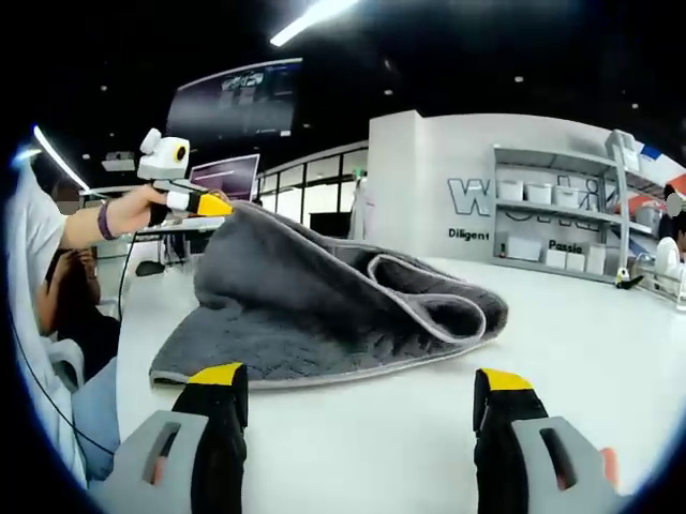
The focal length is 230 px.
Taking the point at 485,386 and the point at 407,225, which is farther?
the point at 407,225

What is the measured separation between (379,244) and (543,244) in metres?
2.106

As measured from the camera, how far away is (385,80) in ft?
6.549

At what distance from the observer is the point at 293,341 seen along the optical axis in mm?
194

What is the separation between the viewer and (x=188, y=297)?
308 millimetres

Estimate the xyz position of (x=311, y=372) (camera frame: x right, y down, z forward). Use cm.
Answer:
(-3.4, 7.9, 15.7)

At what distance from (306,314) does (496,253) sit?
256.1 cm

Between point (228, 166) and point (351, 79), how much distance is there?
234.9 cm

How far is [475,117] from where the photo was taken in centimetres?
216.9

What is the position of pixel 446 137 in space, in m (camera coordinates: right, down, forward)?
(1.186, -1.721, 2.467)

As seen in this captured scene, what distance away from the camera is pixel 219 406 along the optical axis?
6.2 cm

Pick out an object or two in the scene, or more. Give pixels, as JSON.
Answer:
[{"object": "towel", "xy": [322, 289]}, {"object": "seated person", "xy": [64, 299]}]

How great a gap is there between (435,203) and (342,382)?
2.876m

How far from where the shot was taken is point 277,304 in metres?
0.224

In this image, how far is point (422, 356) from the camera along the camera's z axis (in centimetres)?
18.5

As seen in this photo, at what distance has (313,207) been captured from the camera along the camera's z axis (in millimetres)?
4550

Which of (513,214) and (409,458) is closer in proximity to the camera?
(409,458)
